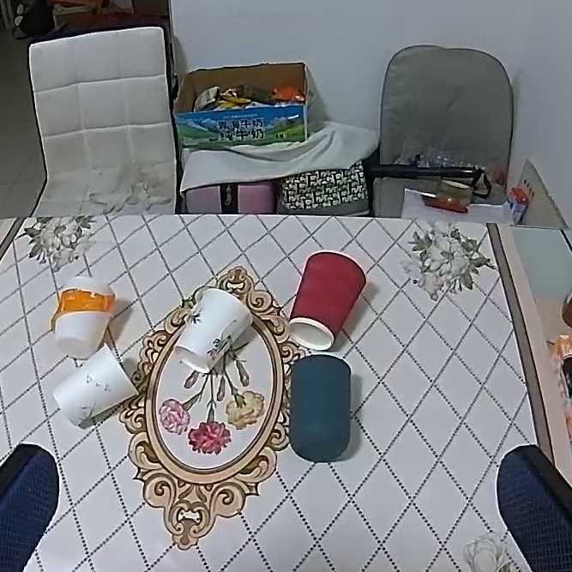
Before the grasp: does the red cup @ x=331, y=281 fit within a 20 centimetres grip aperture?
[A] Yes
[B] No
A
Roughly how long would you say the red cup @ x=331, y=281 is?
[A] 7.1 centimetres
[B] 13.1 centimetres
B
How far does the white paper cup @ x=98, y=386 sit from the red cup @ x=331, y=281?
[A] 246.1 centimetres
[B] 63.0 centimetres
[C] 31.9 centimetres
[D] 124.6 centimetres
C
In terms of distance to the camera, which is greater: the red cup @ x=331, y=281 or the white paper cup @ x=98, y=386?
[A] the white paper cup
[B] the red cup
B
